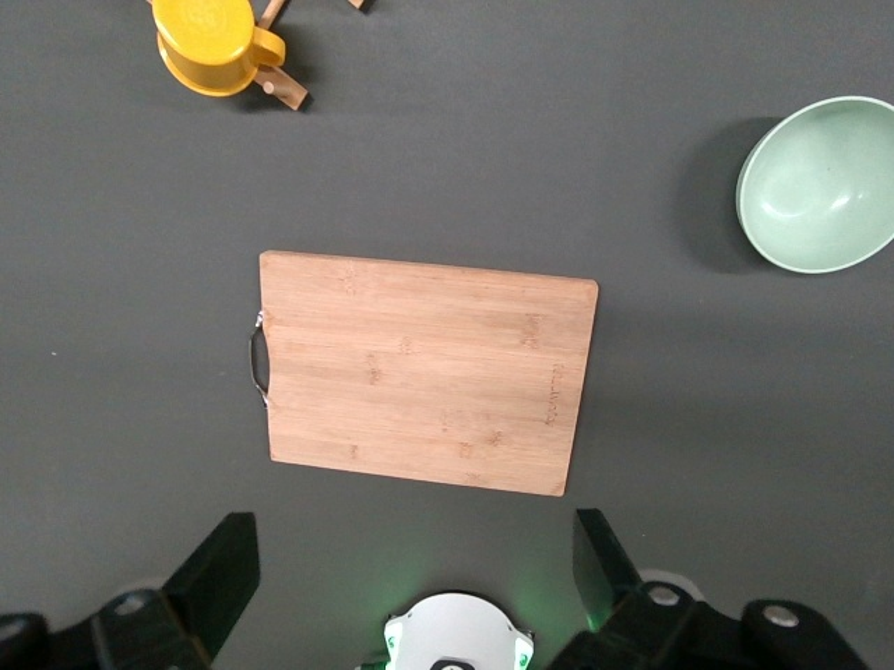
<question>To pick up the board, how wide is it across? Measure in centimetres.</question>
<answer>32.5</answer>
<question>What's the distance from my viewpoint to the board? Measure in centimetres.</question>
<answer>55.4</answer>
